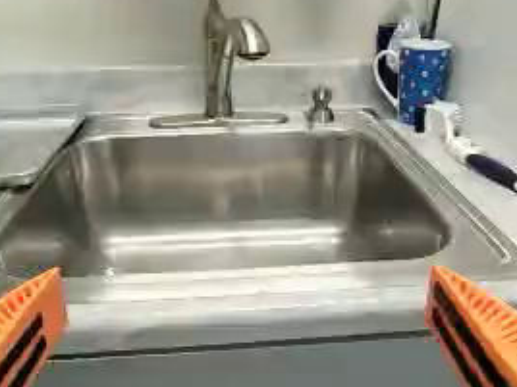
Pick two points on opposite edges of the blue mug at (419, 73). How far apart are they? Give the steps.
Real size ≈ 12.7 cm
Edges: (397, 40), (437, 99)
Size in the image = √((437 − 397)² + (99 − 40)²) = 71 px
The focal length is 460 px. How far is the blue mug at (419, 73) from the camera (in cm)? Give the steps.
Distance = focal length × real size ÷ size in the image = 460 × 12.7 ÷ 71 = 82.3 cm
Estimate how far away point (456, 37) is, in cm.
80.4
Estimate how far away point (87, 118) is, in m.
0.91
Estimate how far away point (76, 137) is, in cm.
82.1
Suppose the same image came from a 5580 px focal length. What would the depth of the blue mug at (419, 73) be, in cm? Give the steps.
Distance = focal length × real size ÷ size in the image = 5580 × 12.7 ÷ 71 = 998.1 cm
